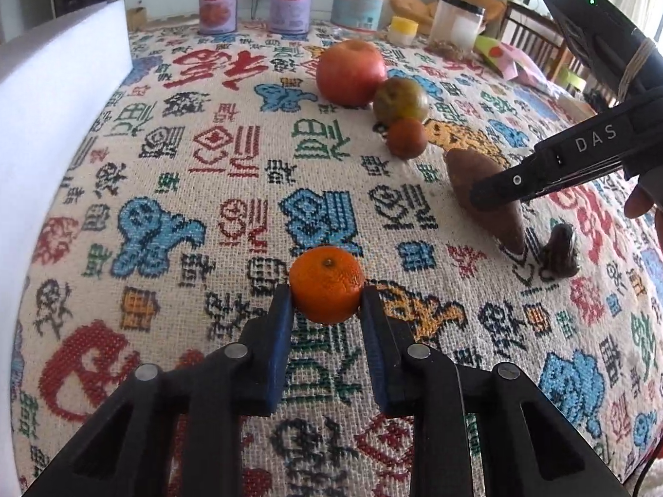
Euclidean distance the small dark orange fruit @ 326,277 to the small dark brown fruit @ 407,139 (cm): 13.9
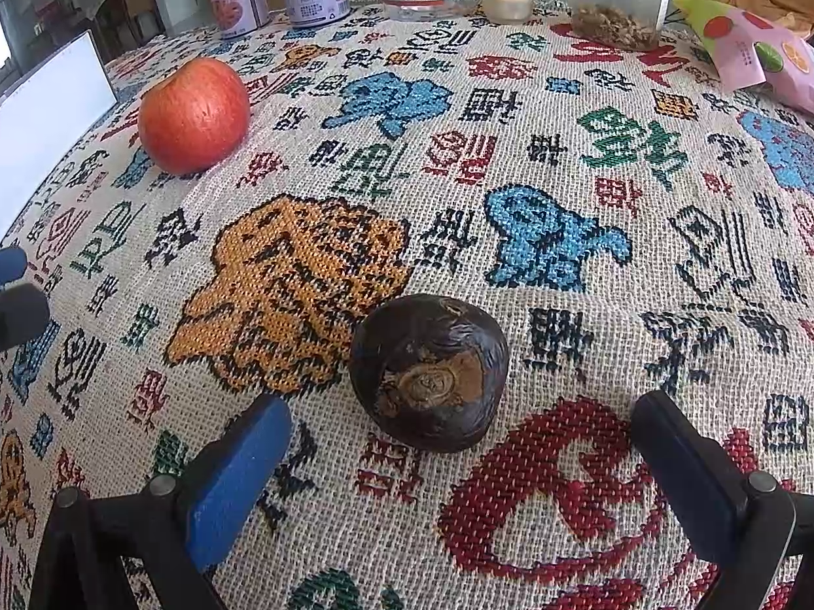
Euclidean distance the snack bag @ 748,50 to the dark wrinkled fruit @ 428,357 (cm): 31.0
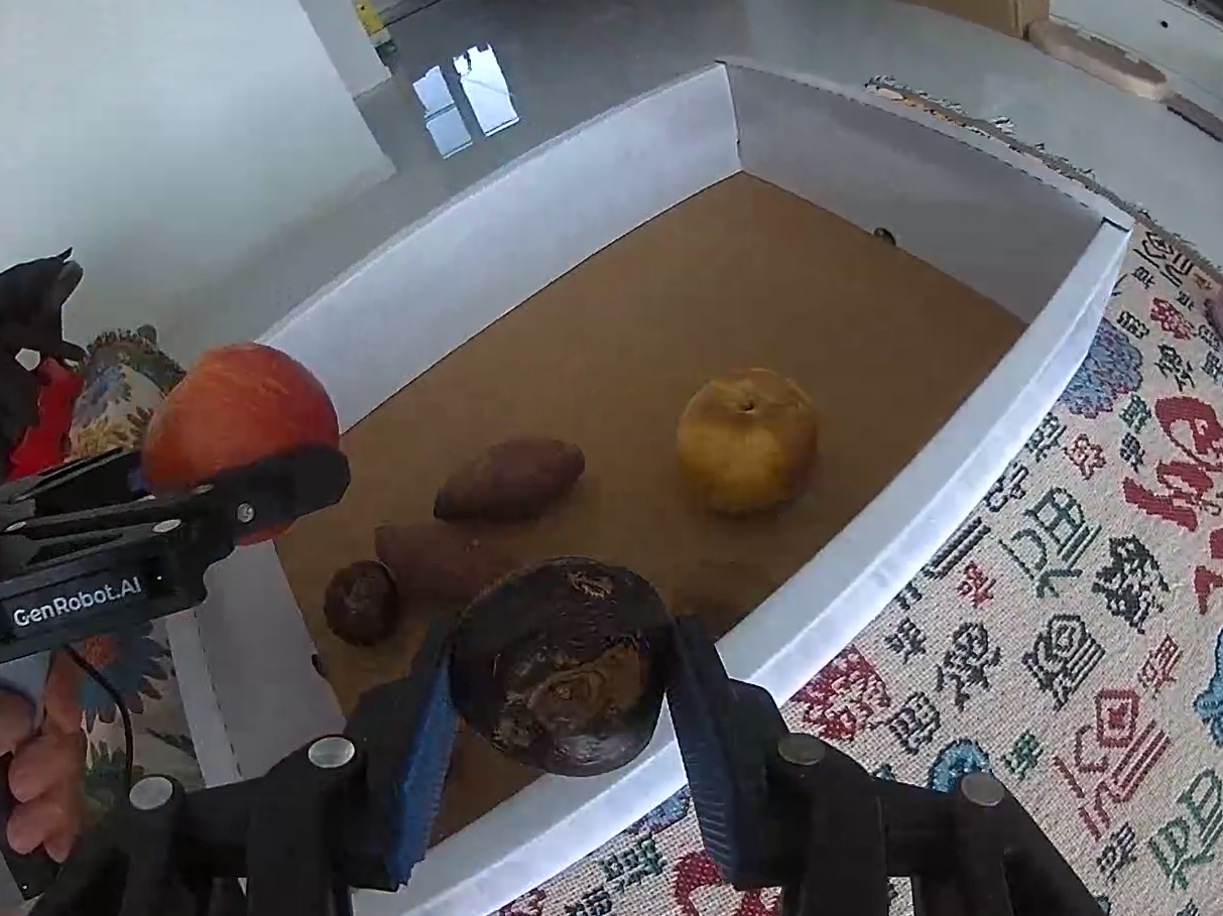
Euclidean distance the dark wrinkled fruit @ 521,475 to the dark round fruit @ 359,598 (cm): 10.3
